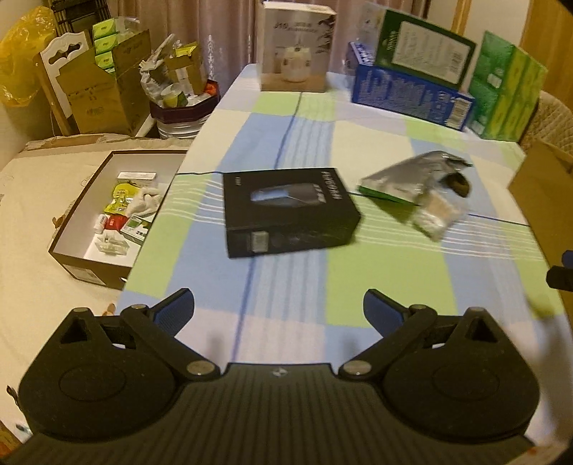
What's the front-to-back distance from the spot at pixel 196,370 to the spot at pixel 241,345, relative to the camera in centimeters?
14.0 centimeters

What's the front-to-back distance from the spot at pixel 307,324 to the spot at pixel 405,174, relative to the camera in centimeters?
7.5 centimeters

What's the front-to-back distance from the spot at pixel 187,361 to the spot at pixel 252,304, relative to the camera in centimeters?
16.2 centimeters

